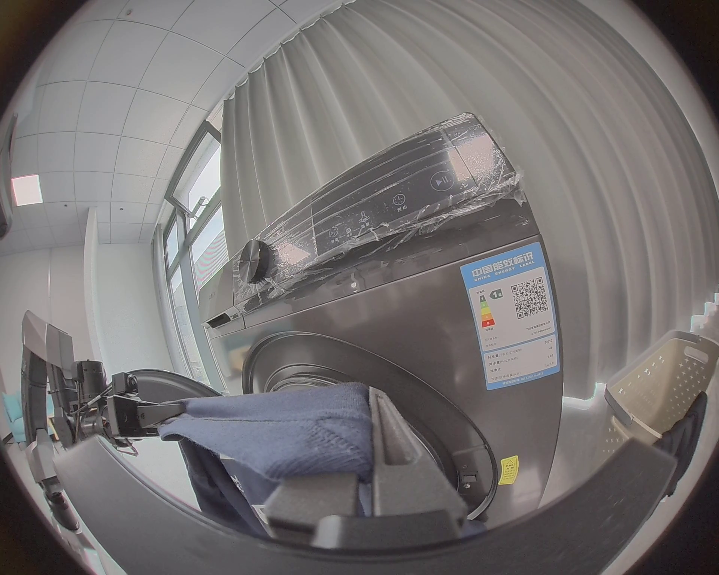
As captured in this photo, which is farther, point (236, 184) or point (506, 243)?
point (236, 184)

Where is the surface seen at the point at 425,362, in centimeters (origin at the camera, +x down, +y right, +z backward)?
(6.7, 5.7, -16.1)

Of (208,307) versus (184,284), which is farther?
(184,284)

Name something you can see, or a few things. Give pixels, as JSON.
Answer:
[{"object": "laundry basket", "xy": [658, 381]}]

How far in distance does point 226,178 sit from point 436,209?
156.3cm

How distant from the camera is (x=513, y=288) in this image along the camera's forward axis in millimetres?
122

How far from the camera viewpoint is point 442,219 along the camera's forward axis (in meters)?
0.133

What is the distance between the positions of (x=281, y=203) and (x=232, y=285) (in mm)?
773

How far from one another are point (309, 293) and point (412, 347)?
0.119 m

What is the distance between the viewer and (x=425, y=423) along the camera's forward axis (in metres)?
0.174

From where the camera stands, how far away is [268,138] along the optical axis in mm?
923

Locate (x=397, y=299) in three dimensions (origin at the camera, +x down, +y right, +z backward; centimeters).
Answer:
(1.1, 3.2, -16.5)

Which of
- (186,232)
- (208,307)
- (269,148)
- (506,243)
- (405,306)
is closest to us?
(506,243)

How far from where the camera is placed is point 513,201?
11.2cm

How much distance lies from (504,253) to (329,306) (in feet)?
0.535

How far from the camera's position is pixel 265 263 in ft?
0.742

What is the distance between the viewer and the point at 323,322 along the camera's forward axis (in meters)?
0.204

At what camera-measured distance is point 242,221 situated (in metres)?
1.044
